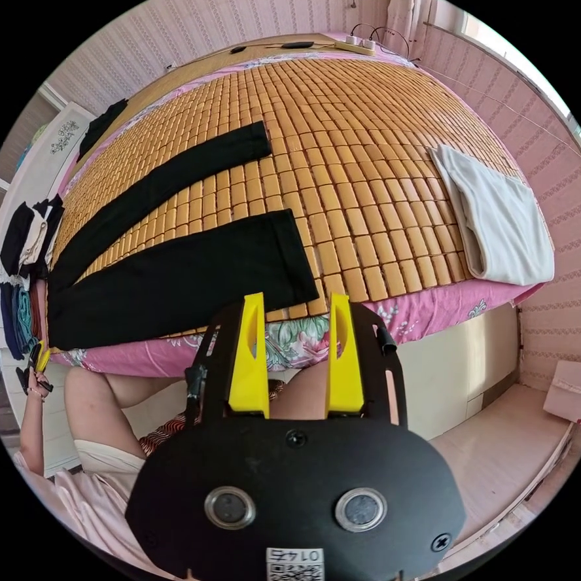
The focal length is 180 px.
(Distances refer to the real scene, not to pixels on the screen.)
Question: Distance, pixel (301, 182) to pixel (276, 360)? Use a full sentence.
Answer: Going straight from pixel (301, 182) to pixel (276, 360) covers 24.0 cm.

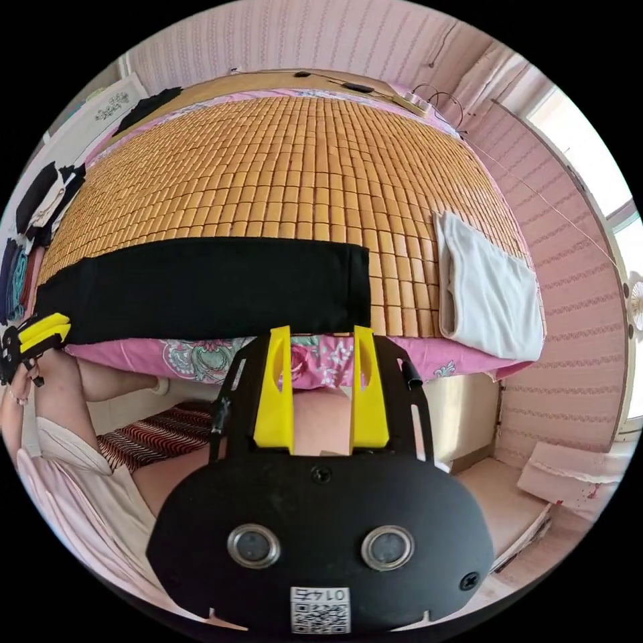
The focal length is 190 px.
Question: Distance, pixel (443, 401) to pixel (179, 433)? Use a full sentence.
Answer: Going straight from pixel (443, 401) to pixel (179, 433) covers 110.3 cm.

